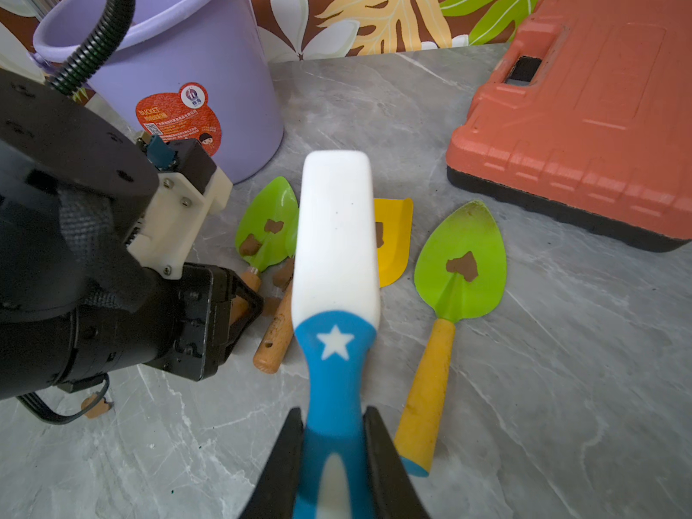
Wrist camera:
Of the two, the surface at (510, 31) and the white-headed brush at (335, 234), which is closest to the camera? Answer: The white-headed brush at (335, 234)
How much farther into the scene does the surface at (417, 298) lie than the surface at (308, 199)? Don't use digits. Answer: Five inches
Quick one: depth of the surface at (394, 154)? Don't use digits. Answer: Fourteen inches
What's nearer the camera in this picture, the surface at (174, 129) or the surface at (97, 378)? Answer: The surface at (97, 378)
